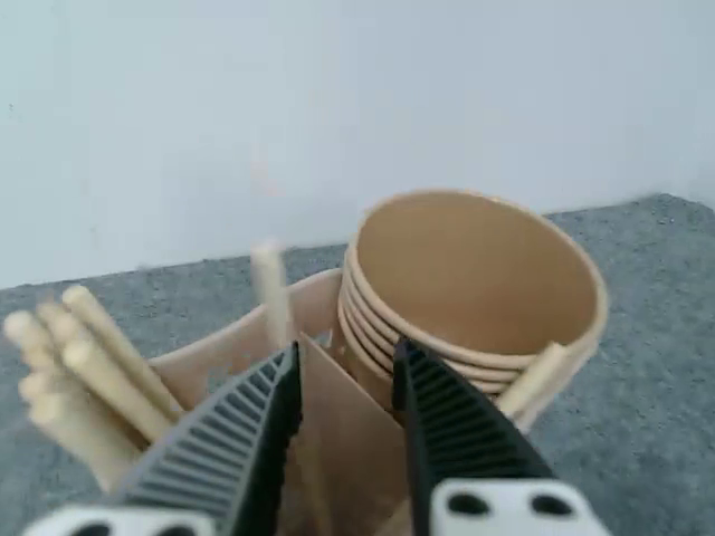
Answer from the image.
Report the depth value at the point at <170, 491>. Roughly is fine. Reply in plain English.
In this image, the depth of the point at <170, 491> is roughly 8 centimeters.
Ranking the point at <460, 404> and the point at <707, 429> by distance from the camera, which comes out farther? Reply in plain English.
Looking at the point at <460, 404> and the point at <707, 429>, the one further back is the point at <707, 429>.
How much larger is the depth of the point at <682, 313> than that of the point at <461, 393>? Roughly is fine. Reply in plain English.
Seen from the camera, the point at <682, 313> lies further off than the point at <461, 393> by about 33 centimeters.
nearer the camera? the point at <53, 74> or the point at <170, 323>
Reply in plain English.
Of the point at <53, 74> and the point at <170, 323>, the lower depth value goes to the point at <53, 74>.
